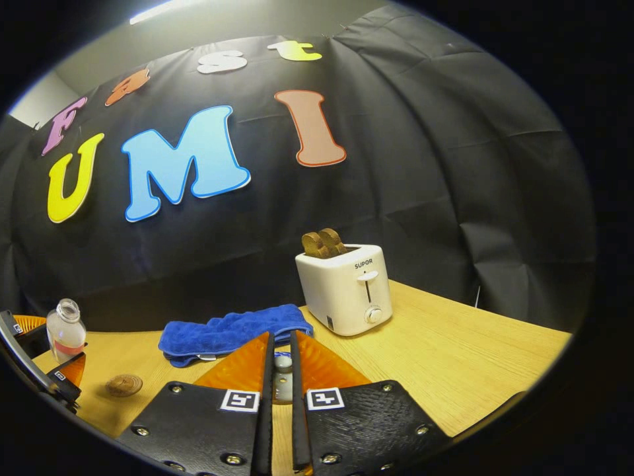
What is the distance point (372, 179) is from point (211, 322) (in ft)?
2.02

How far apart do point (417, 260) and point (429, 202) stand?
20.3 cm

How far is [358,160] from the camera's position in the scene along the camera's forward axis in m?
0.60

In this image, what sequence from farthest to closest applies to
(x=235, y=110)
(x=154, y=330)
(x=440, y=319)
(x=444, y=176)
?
1. (x=444, y=176)
2. (x=235, y=110)
3. (x=154, y=330)
4. (x=440, y=319)

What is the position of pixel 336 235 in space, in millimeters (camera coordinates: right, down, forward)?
(38, -7, 407)

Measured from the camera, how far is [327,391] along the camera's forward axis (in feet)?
0.21

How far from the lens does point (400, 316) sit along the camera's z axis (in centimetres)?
35.3

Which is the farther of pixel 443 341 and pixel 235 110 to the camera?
pixel 235 110

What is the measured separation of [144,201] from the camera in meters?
0.39

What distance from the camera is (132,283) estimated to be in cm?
37.7

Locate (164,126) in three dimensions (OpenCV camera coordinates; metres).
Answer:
(-0.415, -0.378, 0.409)

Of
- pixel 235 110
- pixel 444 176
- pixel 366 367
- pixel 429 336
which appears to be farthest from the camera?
pixel 444 176

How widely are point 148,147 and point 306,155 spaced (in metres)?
0.45

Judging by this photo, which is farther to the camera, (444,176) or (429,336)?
(444,176)

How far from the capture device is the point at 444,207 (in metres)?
0.57

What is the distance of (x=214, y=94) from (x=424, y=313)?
85.1cm

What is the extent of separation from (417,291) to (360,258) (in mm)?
243

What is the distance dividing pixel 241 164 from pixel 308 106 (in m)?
0.33

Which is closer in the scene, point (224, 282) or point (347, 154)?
point (224, 282)

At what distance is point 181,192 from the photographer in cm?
42.1

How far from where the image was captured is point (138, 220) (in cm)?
38.4

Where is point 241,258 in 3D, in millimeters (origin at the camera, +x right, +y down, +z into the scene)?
(-177, 56, 471)

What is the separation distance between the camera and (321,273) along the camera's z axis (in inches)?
12.96
